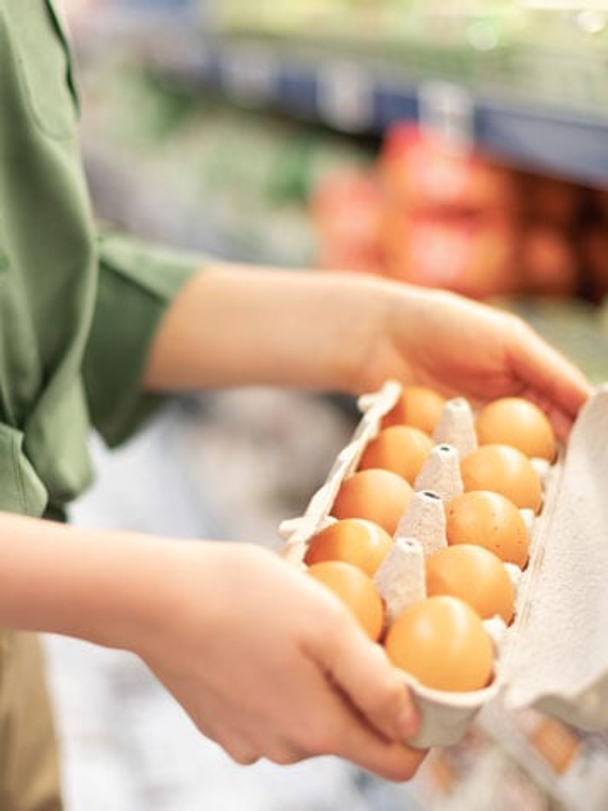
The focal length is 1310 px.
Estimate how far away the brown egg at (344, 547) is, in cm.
83.3
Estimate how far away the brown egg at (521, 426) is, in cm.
106.7
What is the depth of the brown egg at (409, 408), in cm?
110.9
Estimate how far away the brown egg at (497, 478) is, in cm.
97.9
